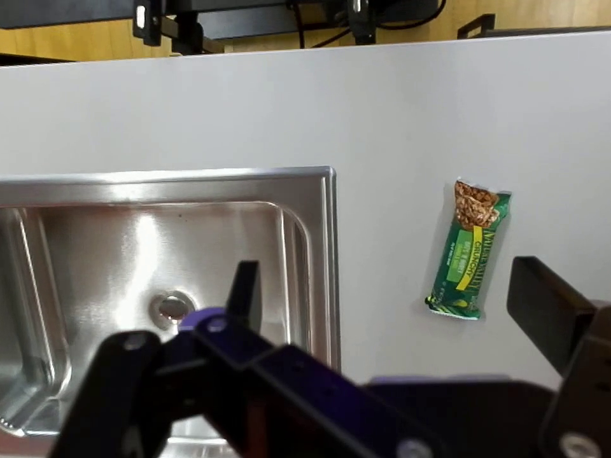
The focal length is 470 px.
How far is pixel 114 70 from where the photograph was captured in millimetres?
465

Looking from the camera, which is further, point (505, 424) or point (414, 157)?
point (414, 157)

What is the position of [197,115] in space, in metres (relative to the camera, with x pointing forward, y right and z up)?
(0.467, -0.108, 0.114)

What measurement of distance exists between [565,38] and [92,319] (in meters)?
0.65

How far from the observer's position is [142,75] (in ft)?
1.52

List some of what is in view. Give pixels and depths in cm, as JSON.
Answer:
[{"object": "steel sink", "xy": [193, 189], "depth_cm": 48.3}, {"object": "bar", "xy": [467, 251], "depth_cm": 45.6}]

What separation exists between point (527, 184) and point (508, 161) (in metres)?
0.03

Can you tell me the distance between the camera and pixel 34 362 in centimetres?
64.5

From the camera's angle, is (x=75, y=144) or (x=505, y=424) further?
(x=75, y=144)

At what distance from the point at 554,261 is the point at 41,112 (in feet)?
1.79

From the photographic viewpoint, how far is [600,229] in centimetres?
45.5

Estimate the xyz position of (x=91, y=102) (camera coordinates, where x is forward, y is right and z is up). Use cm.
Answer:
(47.5, -21.8, 13.0)

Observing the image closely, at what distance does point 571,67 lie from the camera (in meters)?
0.42

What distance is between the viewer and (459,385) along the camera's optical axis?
97 mm

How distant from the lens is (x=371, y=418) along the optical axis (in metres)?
0.08

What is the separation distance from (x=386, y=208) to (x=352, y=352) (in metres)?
0.17

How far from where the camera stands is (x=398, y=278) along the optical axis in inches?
19.26

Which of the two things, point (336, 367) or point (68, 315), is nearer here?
point (336, 367)
